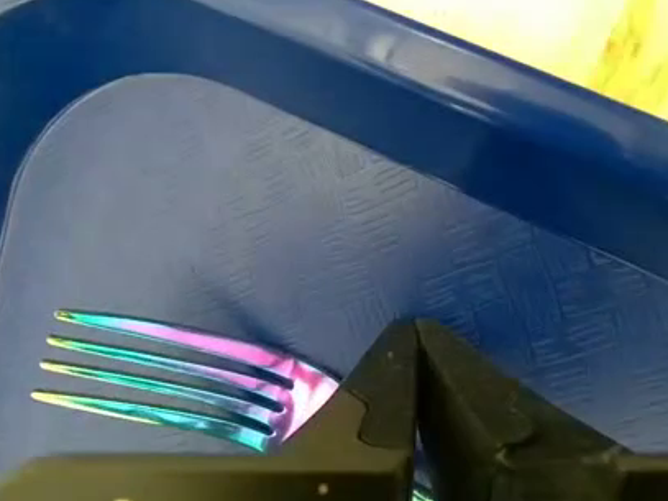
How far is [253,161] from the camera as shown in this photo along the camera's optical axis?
0.381 feet

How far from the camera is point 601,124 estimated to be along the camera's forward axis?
7.7 cm

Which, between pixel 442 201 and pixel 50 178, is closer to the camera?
pixel 442 201

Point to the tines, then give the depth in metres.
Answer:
[156, 375], 0.132 metres

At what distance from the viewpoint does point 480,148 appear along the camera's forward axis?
89 millimetres

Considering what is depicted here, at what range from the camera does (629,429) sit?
10.1 cm

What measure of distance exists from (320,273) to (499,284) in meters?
0.038

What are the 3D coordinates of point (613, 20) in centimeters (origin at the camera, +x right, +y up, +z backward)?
(4.9, 4.1, -9.1)

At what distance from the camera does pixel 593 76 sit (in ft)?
0.305

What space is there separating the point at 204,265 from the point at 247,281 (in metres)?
0.011

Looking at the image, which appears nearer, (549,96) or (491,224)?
(549,96)

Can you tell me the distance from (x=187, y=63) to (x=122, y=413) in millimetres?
88

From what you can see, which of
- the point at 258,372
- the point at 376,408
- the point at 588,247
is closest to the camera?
the point at 376,408

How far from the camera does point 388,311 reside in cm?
11.2

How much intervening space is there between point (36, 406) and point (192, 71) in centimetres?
10.0

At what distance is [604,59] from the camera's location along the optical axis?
0.302 ft

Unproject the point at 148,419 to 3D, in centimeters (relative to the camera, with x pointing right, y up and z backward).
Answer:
(-4.7, -4.3, -13.6)

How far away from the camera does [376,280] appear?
4.42 inches
